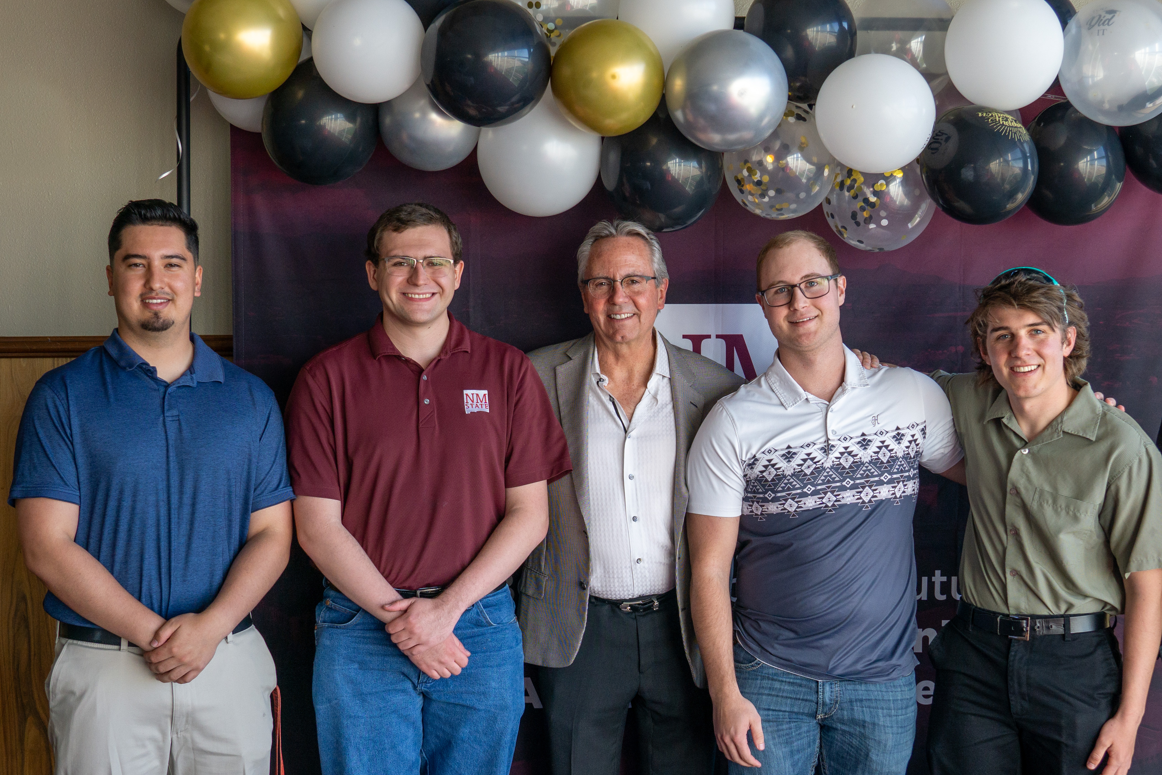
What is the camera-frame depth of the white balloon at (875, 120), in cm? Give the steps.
Opposite edges: (815, 113), (935, 113)
True size across the line of sight ≈ 28.3 cm
Apparent size = 935 − 815 = 120 px
Focal length ≈ 1030 px
Depth = focal length × true size / apparent size = 1030 × 28.3 / 120 = 242.9 cm
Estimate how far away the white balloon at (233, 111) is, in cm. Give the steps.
Opposite edges: (207, 95), (266, 100)
True size across the line of sight ≈ 14.9 cm
Apparent size = √((266 − 207)² + (100 − 95)²) = 59 px
Depth = focal length × true size / apparent size = 1030 × 14.9 / 59 = 260.1 cm
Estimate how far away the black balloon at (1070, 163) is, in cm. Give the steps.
Opposite edges: (1067, 100), (1067, 225)
True size across the line of sight ≈ 31.3 cm
Apparent size = 225 − 100 = 125 px
Depth = focal length × true size / apparent size = 1030 × 31.3 / 125 = 257.9 cm
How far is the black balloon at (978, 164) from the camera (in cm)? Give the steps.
Opposite edges: (919, 163), (1038, 163)
True size across the line of sight ≈ 29.1 cm
Apparent size = 1038 − 919 = 119 px
Depth = focal length × true size / apparent size = 1030 × 29.1 / 119 = 251.9 cm
